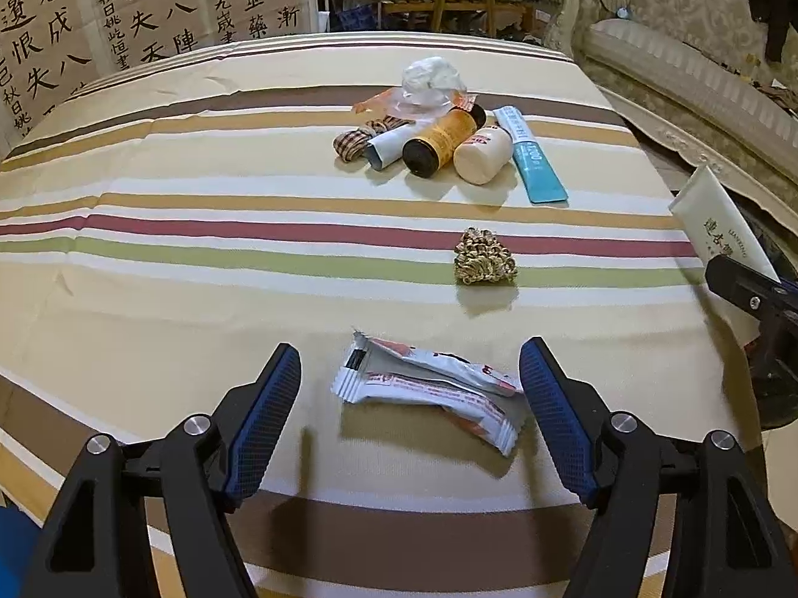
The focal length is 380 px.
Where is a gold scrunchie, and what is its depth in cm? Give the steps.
Pixel: (483, 255)
Edge pixels: (454, 256), (512, 255)
Size in the image = √((512 − 454)² + (256 − 255)²) = 58 px
Real size ≈ 2.6 cm
Depth = focal length × real size / size in the image = 380 × 2.6 / 58 = 17.0 cm
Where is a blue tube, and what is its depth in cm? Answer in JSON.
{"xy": [536, 155], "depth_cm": 21.2}
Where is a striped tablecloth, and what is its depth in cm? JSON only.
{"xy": [159, 307], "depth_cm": 14.8}
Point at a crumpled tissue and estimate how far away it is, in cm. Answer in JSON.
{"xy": [432, 79], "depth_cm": 23.7}
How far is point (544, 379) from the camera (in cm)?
9.4
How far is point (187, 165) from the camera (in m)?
0.22
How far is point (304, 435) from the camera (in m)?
0.12
